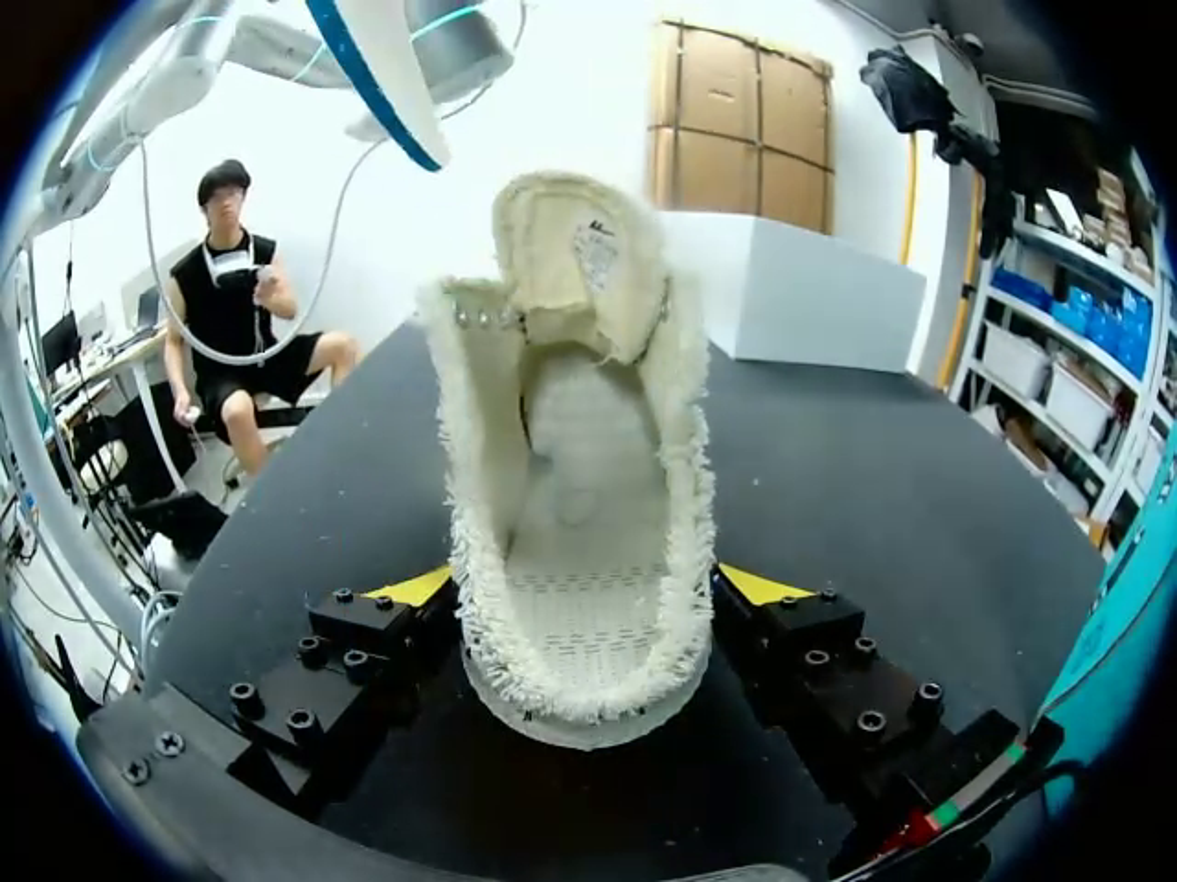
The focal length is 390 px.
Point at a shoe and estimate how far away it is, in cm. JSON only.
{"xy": [580, 462], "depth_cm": 16.5}
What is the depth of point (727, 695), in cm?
9.8
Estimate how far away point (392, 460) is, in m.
0.195
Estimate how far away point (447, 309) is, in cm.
12.3
